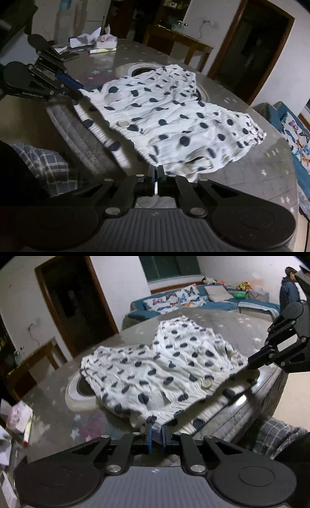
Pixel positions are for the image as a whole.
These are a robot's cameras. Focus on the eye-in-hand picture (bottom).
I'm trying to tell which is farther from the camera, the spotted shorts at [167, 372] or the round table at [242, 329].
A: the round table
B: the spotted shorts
A: the round table
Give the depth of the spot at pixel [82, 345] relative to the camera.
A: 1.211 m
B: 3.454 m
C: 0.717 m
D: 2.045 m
B: 3.454 m
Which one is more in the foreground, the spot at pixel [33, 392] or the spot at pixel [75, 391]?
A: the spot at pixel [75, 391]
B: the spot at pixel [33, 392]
A: the spot at pixel [75, 391]
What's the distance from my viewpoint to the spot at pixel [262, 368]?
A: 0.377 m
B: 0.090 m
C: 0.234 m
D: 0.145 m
C: 0.234 m
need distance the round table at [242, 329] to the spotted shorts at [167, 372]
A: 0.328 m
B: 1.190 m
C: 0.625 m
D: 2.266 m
A: 0.328 m
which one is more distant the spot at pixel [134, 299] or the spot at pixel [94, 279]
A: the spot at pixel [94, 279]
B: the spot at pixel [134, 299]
B: the spot at pixel [134, 299]
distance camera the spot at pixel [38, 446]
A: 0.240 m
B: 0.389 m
A: 0.240 m
